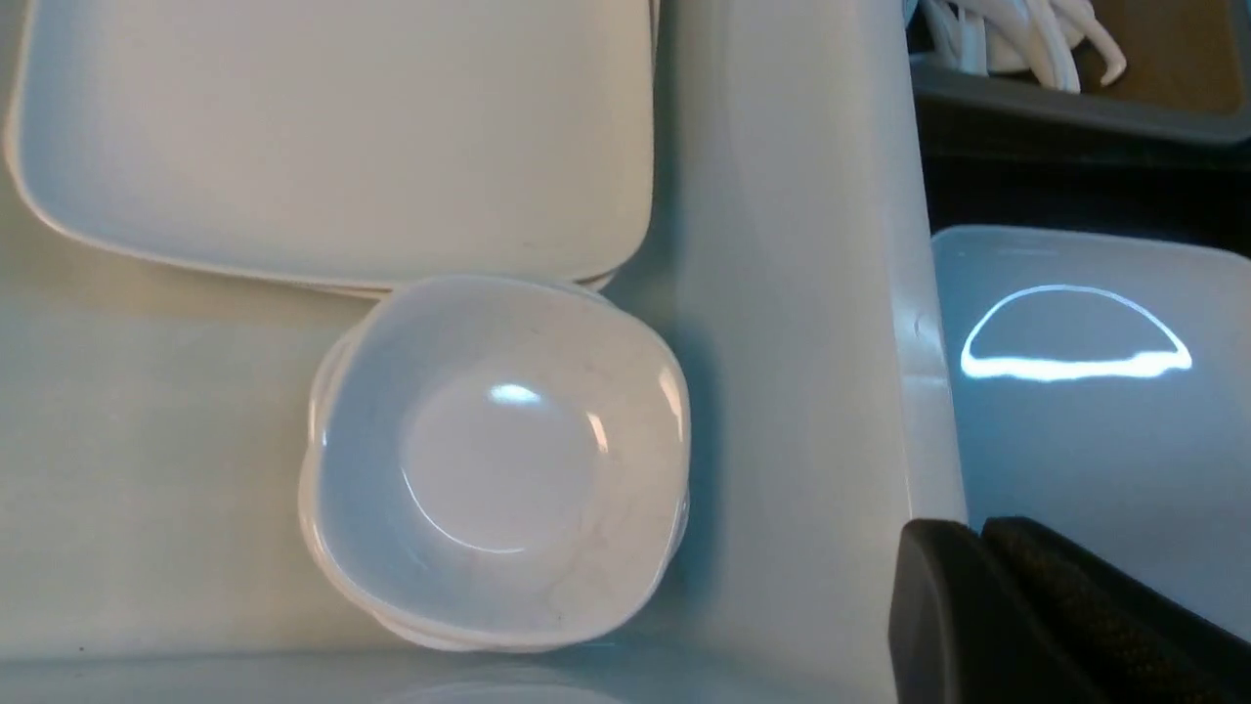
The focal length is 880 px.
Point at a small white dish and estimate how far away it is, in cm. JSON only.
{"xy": [493, 477], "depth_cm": 31.6}
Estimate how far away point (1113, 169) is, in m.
0.470
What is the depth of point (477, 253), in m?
0.348
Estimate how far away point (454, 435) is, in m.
0.317
